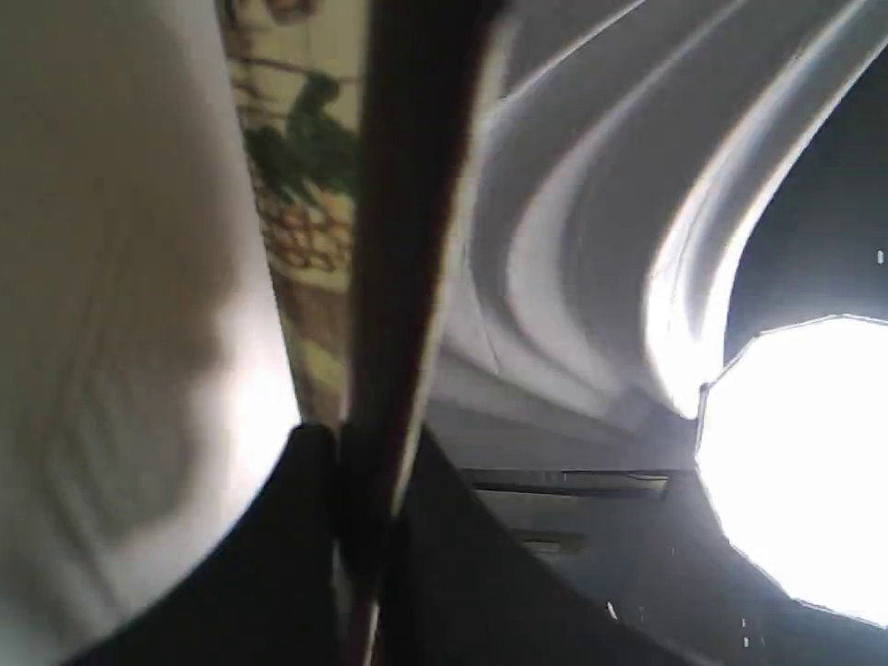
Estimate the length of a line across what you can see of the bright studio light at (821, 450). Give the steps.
Physical size ≈ 84.3 cm
Edge pixels: (821, 320), (821, 606)
Size in the image = 606 - 320 = 286 px
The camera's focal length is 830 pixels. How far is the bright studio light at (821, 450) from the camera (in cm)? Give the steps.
Depth = focal length * physical size / size in the image = 830 * 84.3 / 286 = 244.6 cm
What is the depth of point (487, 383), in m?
2.537
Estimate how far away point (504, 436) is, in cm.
280.8
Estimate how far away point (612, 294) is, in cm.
211.6
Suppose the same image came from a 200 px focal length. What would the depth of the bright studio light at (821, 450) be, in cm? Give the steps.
Depth = focal length * physical size / size in the image = 200 * 84.3 / 286 = 59.0 cm
